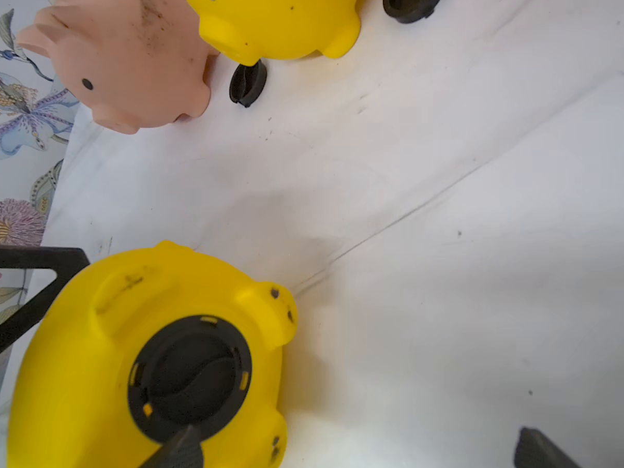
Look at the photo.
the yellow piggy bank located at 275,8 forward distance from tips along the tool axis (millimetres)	127
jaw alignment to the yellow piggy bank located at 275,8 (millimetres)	left 38 and up 111
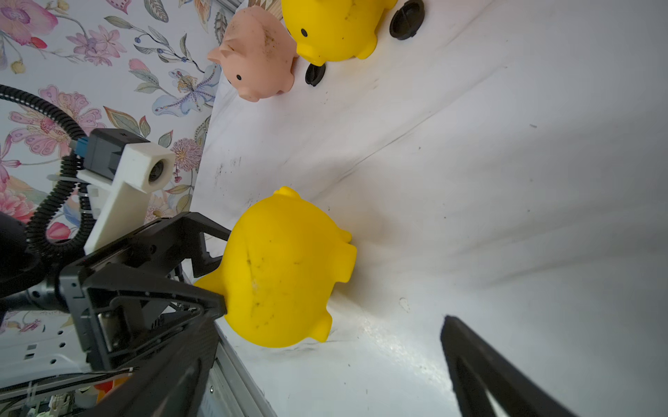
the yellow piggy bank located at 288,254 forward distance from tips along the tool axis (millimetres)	60
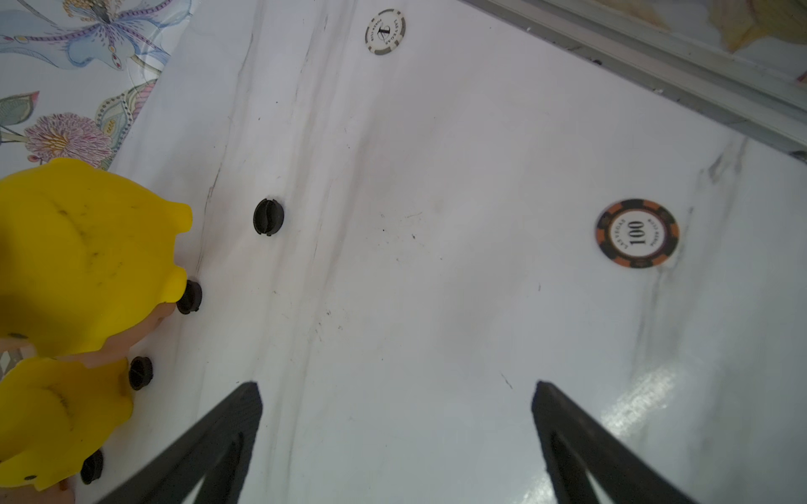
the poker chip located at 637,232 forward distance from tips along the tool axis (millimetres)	98
